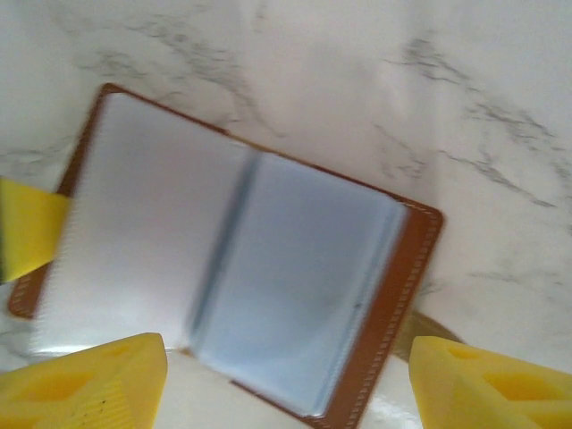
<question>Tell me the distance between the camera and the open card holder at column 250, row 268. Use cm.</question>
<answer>14.8</answer>
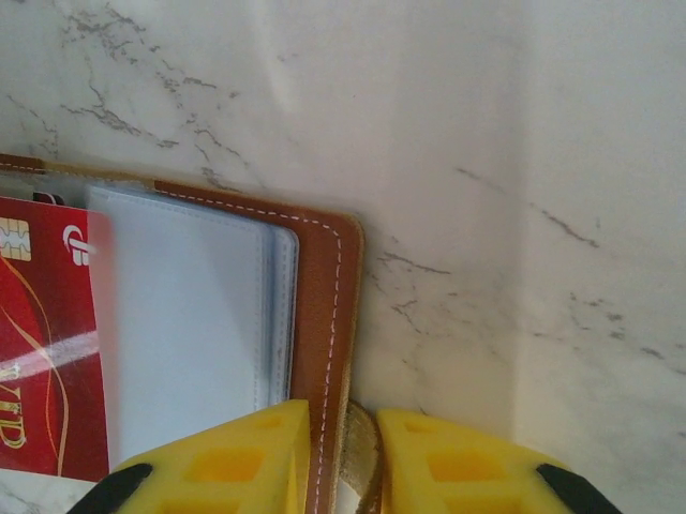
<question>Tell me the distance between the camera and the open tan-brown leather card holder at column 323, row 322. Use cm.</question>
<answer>8.6</answer>
